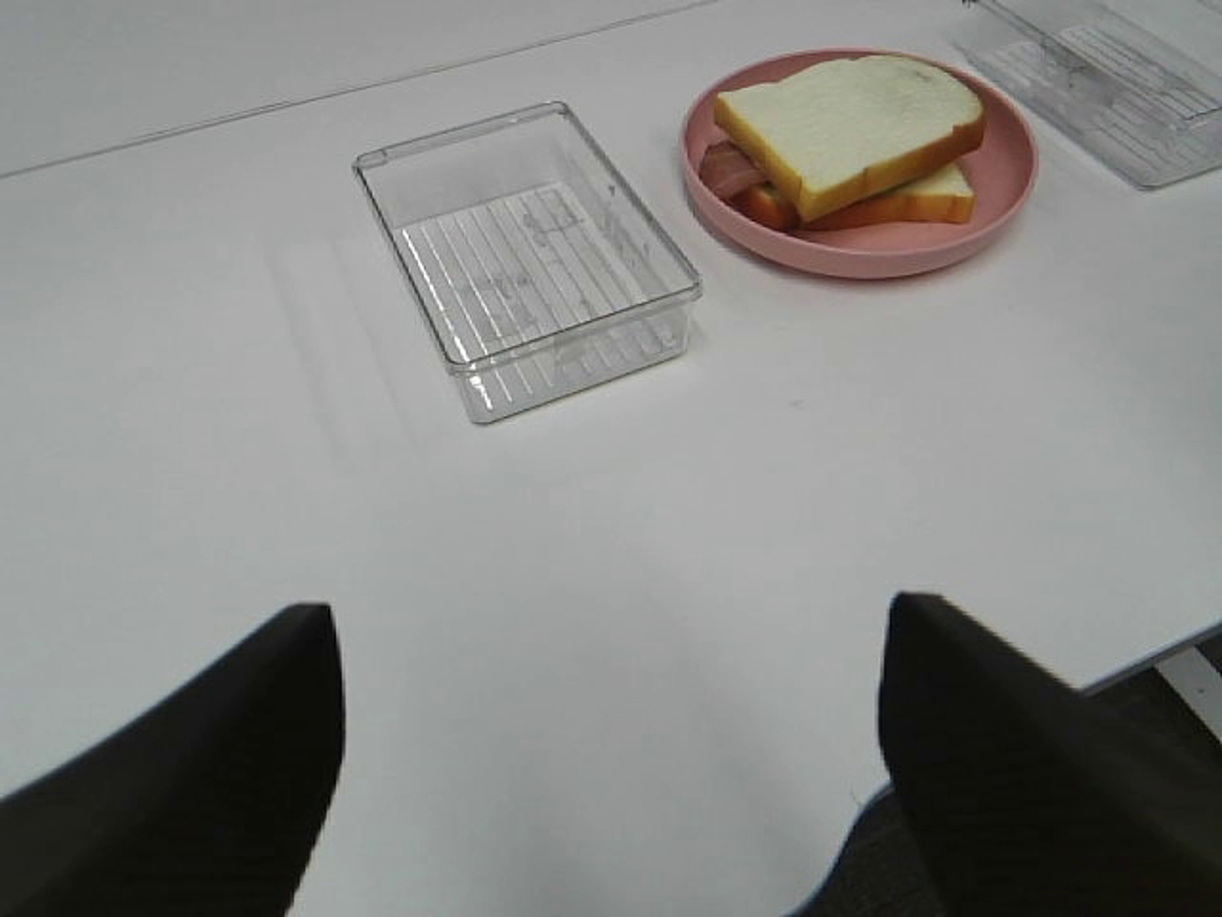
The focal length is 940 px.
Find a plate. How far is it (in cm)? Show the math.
Position in the image: (888, 249)
Endpoints: (684, 163), (1037, 163)
Size in pixels = 1037 - 684 = 353 px
Real size ≈ 20.3 cm
Distance from the camera = focal length · real size / size in pixels = 940 · 20.3 / 353 = 54.1 cm
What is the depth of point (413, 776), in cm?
36.0
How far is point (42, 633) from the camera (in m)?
0.406
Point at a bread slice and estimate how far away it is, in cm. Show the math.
Position in the image: (846, 128)
Endpoints: (754, 161), (958, 80)
Size in pixels = √((958 - 754)² + (161 - 80)²) = 219 px
Real size ≈ 13.4 cm
Distance from the camera = focal length · real size / size in pixels = 940 · 13.4 / 219 = 57.5 cm
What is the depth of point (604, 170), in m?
0.531
